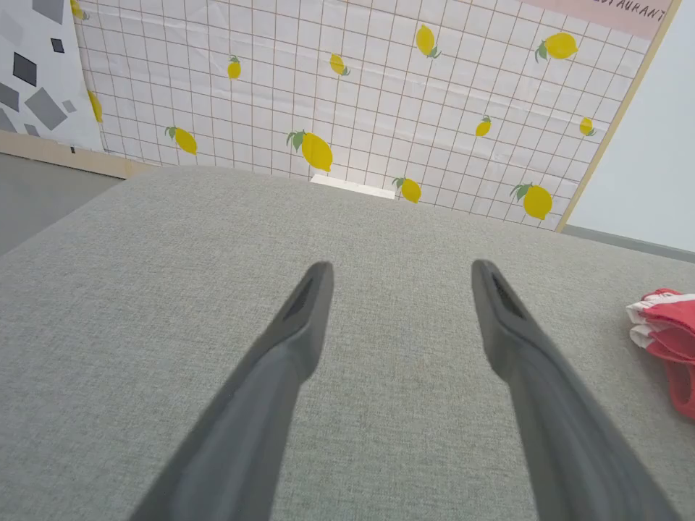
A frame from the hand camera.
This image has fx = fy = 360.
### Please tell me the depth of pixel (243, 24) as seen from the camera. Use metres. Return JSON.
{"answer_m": 0.755}

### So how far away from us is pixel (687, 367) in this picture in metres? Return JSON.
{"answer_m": 0.203}

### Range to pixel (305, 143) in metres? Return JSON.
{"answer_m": 0.892}

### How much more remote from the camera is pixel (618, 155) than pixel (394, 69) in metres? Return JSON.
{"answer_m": 0.152}

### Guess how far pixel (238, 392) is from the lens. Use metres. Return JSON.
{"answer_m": 0.070}

